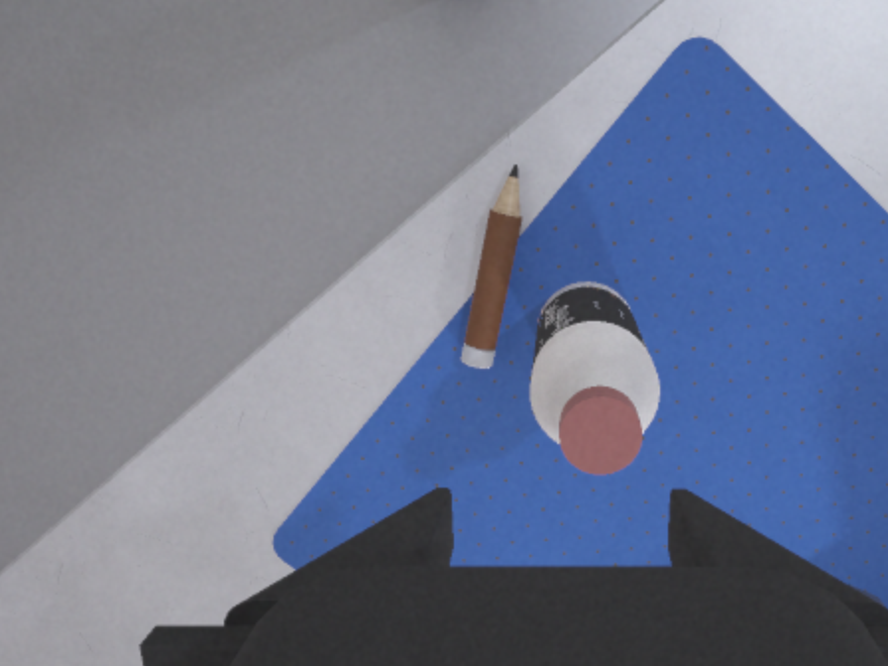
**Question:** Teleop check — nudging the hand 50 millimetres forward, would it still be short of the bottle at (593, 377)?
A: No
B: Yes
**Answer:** B

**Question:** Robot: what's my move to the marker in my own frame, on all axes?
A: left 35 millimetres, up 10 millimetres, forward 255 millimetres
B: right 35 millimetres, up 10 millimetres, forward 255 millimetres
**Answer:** A

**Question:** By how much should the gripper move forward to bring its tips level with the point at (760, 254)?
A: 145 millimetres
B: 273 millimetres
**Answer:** B

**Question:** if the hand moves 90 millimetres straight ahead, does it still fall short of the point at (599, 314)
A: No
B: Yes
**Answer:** B

